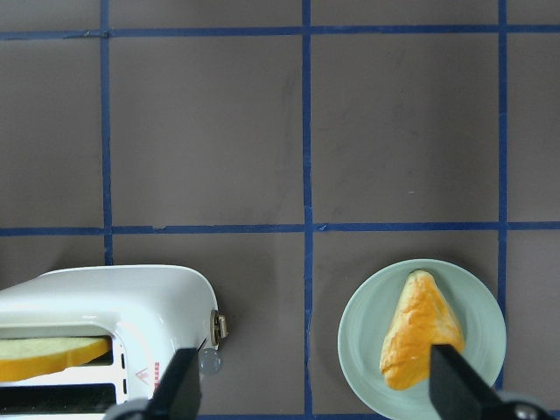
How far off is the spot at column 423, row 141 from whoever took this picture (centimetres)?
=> 48.9
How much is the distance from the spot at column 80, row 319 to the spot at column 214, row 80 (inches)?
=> 11.9
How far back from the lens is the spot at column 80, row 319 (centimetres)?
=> 33.4
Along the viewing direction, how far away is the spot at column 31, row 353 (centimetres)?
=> 28.5
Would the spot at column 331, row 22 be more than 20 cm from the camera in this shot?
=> Yes
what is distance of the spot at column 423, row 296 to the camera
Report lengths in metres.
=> 0.457
